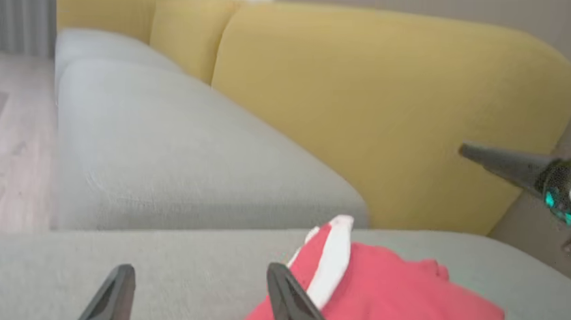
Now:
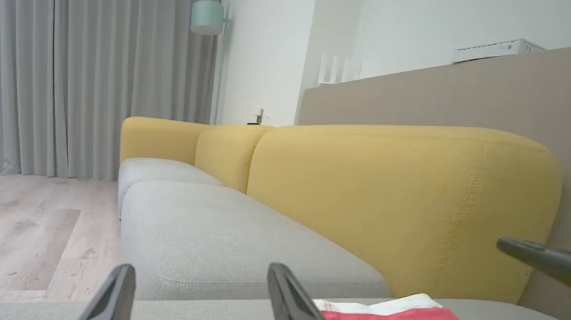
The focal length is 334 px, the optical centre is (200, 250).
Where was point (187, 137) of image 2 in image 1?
[140, 5]
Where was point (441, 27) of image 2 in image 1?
out of view
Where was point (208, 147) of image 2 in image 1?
[167, 22]
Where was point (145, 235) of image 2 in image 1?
[86, 133]
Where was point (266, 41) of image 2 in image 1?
out of view
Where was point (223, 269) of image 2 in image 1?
[187, 186]
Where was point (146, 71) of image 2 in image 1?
out of view
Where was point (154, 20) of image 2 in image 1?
out of view
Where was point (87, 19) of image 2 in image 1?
out of view
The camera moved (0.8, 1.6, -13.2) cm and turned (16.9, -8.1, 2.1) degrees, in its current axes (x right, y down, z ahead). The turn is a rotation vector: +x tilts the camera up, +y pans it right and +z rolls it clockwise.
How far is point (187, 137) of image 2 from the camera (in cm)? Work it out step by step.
Same point in image 1: (140, 5)
Lens distortion: too large to triangulate
Estimated depth ≈ 269.6 cm
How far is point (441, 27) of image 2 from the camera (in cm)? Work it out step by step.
Same point in image 1: out of view, so can't triangulate
Estimated depth ≈ 126.2 cm
